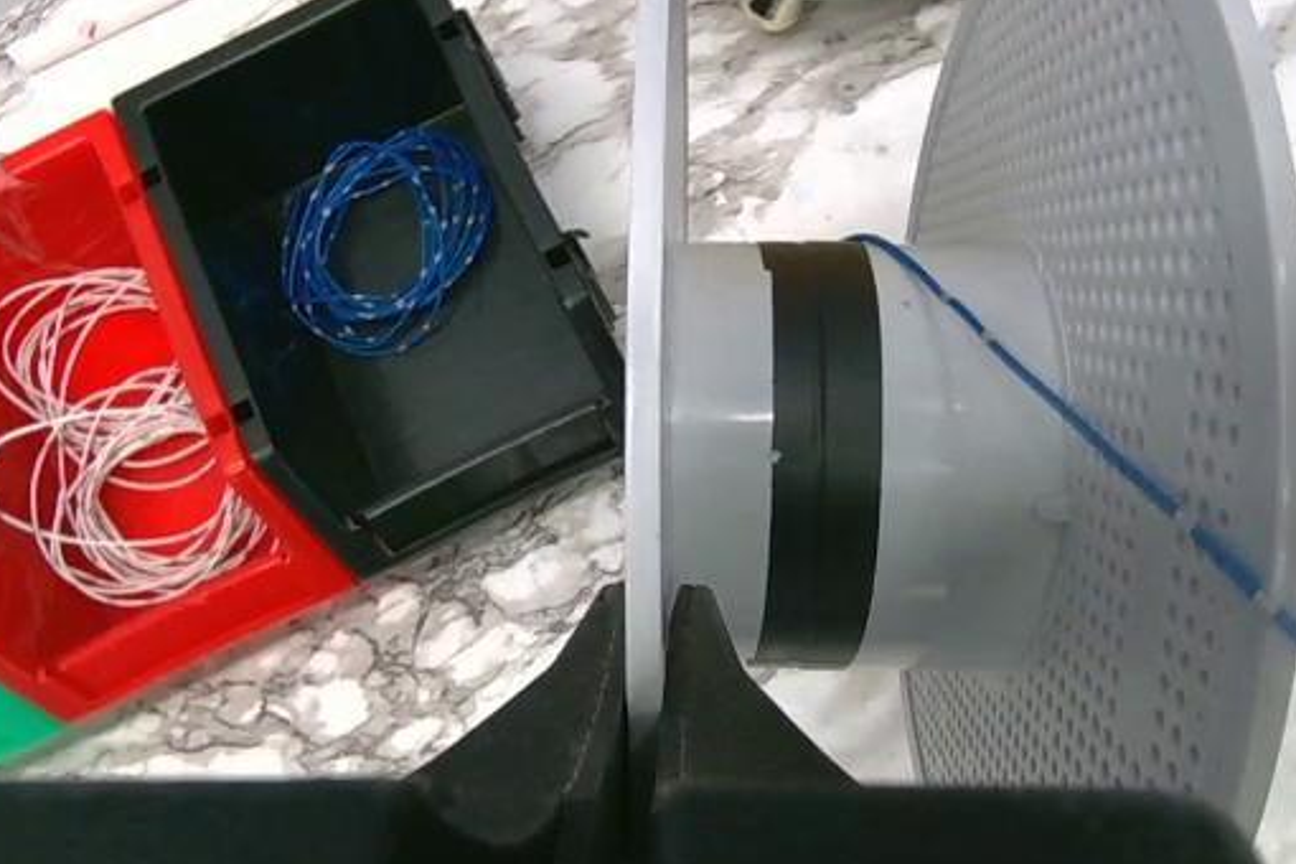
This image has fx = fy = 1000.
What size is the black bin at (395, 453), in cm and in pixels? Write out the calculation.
True size ≈ 18.1 cm
Edge pixels: (261, 28), (492, 509)
Size in the image = √((492 - 261)² + (509 - 28)²) = 534 px
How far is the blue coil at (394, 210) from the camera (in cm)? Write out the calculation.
True size ≈ 9.5 cm
Edge pixels: (321, 336), (442, 130)
Size in the image = √((442 - 321)² + (336 - 130)²) = 239 px
Distance from the camera = focal length · true size / size in the image = 1000 · 9.5 / 239 = 39.7 cm
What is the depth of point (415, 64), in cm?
37.1
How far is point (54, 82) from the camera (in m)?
0.430
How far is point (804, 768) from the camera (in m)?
0.080
